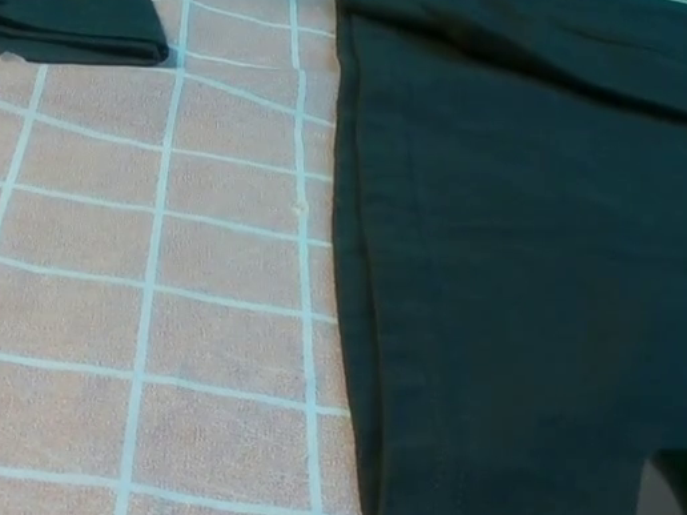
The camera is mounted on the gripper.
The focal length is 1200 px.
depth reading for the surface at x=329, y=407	33.3 cm
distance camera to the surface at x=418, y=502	31.2 cm
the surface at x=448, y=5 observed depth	54.4 cm
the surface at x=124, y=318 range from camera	34.0 cm
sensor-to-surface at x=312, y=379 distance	34.0 cm
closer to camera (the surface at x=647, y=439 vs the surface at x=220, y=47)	the surface at x=647, y=439
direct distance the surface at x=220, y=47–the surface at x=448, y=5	11.5 cm
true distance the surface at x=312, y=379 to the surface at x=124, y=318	5.6 cm
